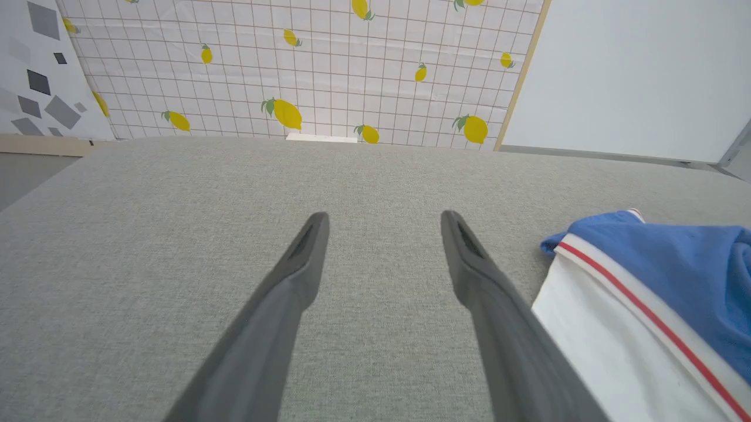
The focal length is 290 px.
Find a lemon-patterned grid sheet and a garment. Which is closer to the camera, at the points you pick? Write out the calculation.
Lemon-patterned grid sheet: pixel (293, 63), depth ≈ 79.5 cm
Garment: pixel (657, 274), depth ≈ 18.1 cm
Compare the depths: 18.1 < 79.5
Closer to the camera: garment
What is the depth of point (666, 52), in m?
0.939
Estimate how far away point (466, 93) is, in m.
0.845
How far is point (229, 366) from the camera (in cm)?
5.5
